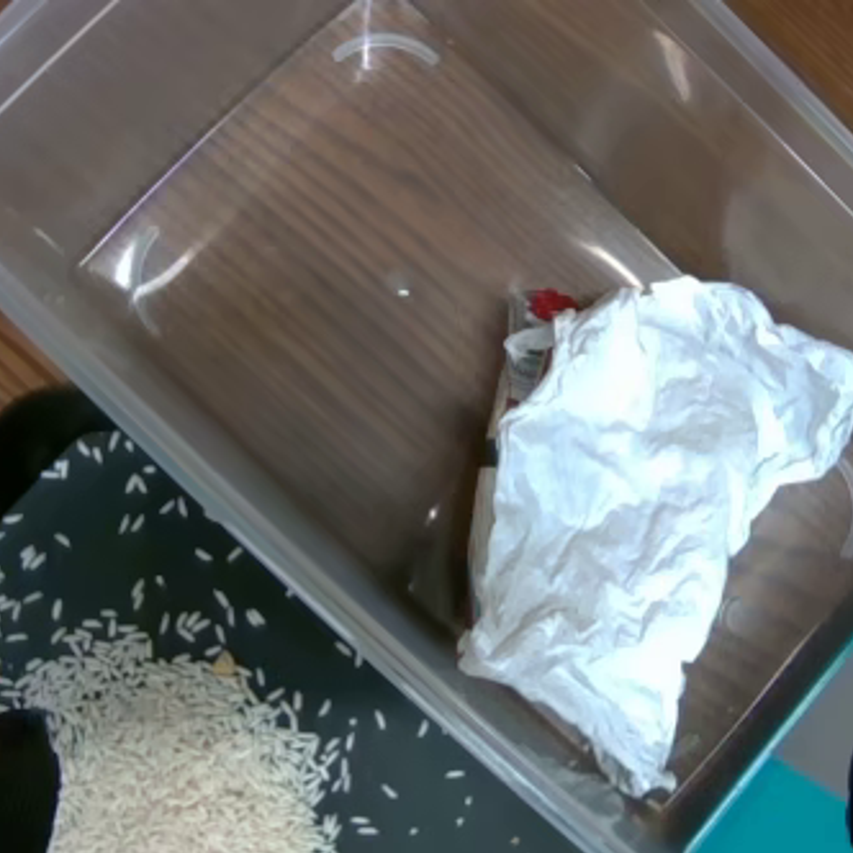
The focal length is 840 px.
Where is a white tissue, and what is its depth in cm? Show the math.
Location: (697, 407)
Edge pixels: (496, 441), (728, 563)
Size in pixels = √((728 − 496)² + (563 − 441)²) = 262 px
Actual size ≈ 8.0 cm
Depth = focal length × actual size ÷ size in pixels = 840 × 8.0 ÷ 262 = 25.6 cm
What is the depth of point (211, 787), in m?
0.282
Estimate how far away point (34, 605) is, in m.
0.279
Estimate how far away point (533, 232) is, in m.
0.313
